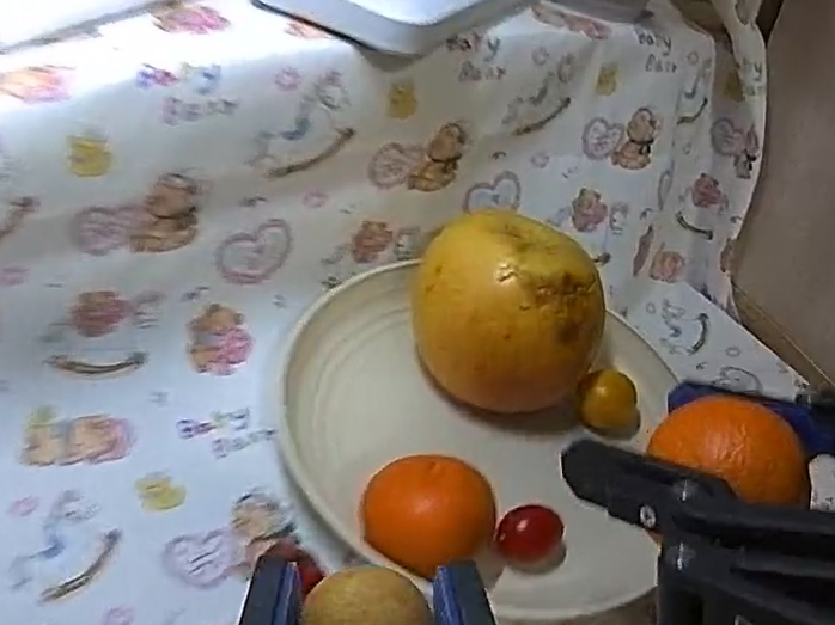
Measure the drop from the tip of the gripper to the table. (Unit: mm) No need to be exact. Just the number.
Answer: 130
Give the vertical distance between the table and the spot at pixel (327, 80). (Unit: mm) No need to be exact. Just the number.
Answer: 129
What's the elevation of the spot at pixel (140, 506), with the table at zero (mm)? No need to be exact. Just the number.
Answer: 0
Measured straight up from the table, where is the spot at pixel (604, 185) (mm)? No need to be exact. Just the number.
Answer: 59
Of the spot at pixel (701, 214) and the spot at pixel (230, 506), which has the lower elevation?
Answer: spot at pixel (230, 506)
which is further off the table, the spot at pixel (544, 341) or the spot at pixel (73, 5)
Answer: spot at pixel (73, 5)
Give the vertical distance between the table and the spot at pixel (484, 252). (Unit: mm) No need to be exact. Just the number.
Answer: 75
